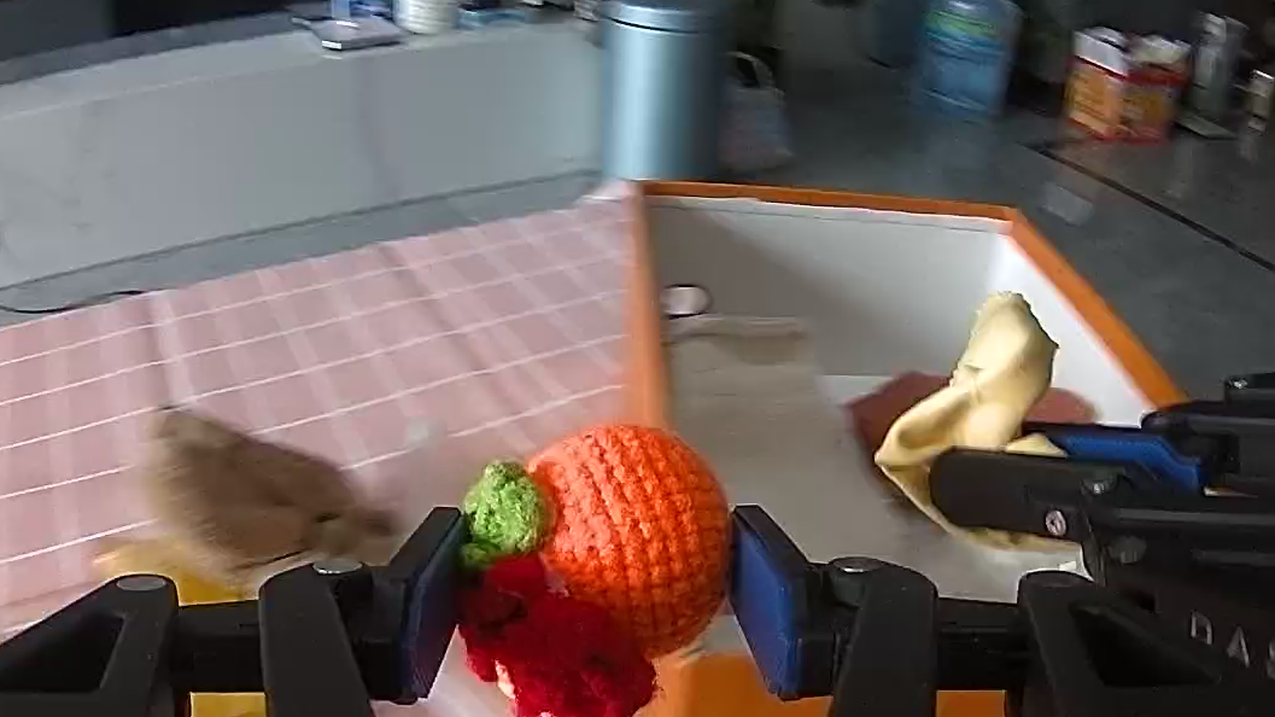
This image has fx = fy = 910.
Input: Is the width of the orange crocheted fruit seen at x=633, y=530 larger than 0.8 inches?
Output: Yes
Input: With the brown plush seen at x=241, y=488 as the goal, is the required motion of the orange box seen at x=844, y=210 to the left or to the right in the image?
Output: Left
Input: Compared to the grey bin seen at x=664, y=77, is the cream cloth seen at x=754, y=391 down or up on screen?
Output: Down
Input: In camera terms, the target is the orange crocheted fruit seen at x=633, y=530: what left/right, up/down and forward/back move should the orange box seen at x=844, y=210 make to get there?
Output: Left: 4.6 inches, down: 3.3 inches, back: 12.7 inches
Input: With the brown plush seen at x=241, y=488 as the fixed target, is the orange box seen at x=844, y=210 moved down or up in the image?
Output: Down
